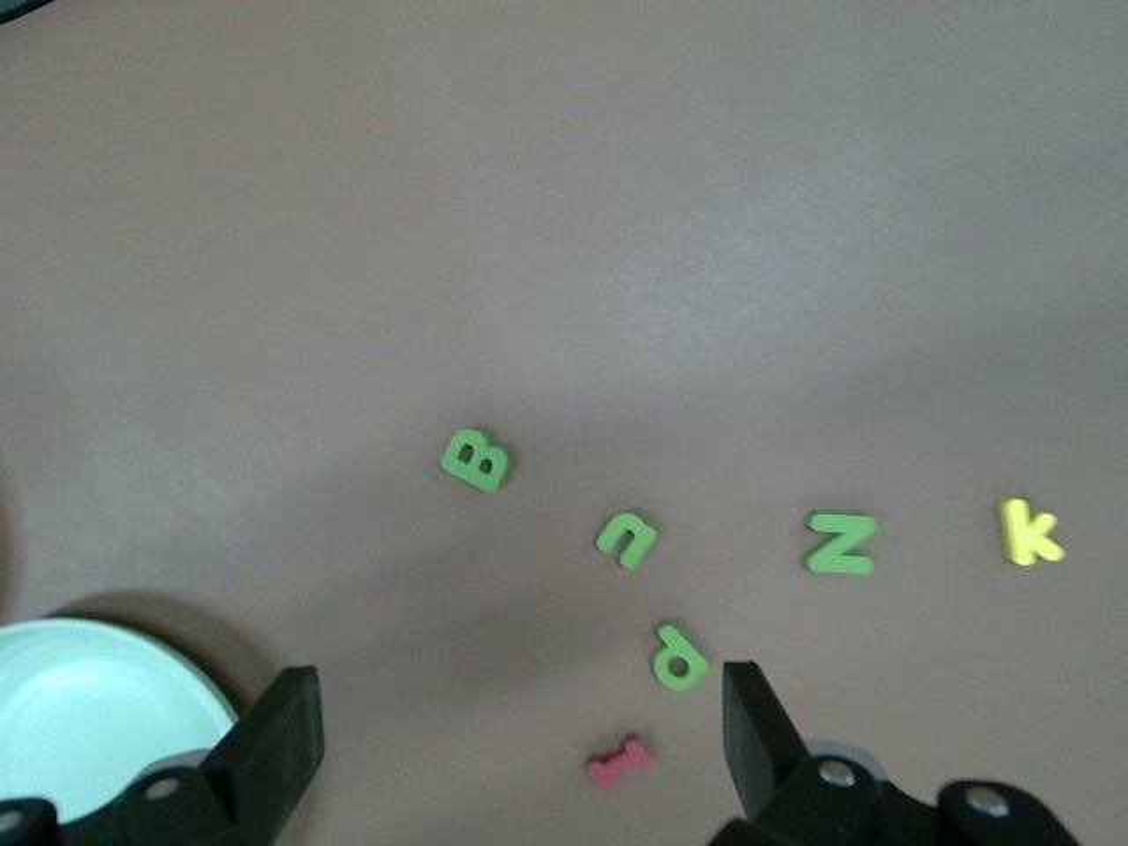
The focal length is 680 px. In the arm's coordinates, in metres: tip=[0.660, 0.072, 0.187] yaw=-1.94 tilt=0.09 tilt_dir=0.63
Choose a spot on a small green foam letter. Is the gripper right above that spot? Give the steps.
Small green foam letter: pixel (480, 462)
Going straight down, the gripper lands at: (570, 517)
Gap right in the image: about -0.045 m
Gap up in the image: about 0.029 m
Image right, in the arm's axes = (cos(yaw), sin(yaw)) = (cos(-1.94), sin(-1.94)) = (-0.361, -0.933)
Image up, in the arm's axes = (-sin(yaw), cos(yaw)) = (0.933, -0.361)
Move = gap right * image right + gap up * image up = -0.045 * (-0.361, -0.933) + 0.029 * (0.933, -0.361) = (0.043, 0.032) m
Goal = tip + move = (0.660, 0.072) + (0.043, 0.032) = (0.703, 0.104) m
Distance to move = sqrt(0.043^2 + 0.032^2) = 0.054 m
Lined up (within 0.02 m)? 0.054 >= 0.02, so no
